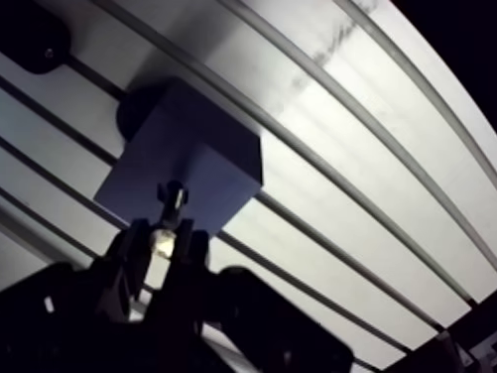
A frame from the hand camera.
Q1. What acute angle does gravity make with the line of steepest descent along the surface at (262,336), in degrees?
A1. 21°.

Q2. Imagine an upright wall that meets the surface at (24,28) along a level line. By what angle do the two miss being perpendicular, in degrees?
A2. 6°.

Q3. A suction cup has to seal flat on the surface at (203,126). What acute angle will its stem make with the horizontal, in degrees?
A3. 0°.

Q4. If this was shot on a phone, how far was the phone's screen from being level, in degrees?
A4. 29°.

